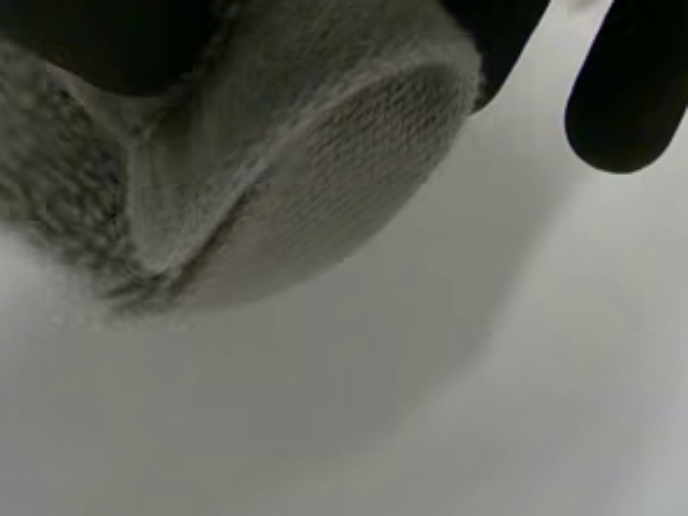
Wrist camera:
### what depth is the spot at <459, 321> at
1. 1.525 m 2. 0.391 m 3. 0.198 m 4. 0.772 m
3. 0.198 m

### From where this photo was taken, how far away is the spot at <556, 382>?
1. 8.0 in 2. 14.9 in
1. 8.0 in

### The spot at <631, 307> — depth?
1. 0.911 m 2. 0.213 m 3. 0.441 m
2. 0.213 m

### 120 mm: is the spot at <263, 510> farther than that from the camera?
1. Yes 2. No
1. Yes

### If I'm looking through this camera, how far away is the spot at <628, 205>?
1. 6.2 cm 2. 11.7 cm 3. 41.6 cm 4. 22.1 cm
4. 22.1 cm

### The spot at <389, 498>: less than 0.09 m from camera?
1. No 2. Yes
1. No

